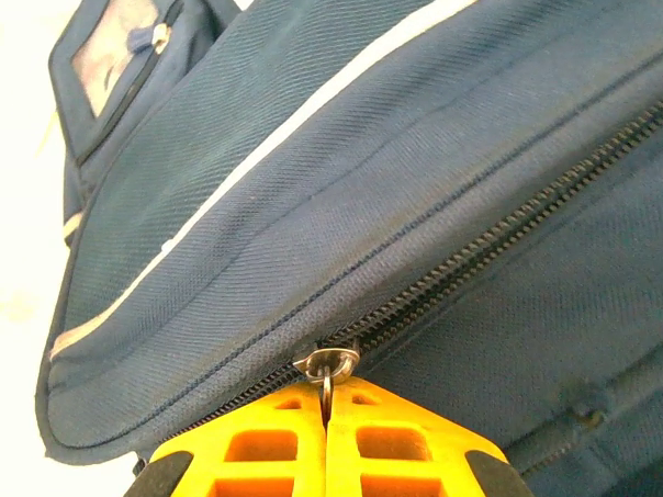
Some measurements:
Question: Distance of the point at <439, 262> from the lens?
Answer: Looks like 90 mm.

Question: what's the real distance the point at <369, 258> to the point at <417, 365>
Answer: About 46 mm, straight-line.

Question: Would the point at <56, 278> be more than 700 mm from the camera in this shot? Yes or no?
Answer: no

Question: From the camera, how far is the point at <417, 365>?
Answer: It's 119 mm away.

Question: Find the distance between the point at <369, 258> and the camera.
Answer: Roughly 87 mm.

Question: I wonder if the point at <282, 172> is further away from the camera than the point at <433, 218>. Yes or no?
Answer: yes

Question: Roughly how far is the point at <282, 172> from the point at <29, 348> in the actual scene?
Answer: It comes to 371 mm.

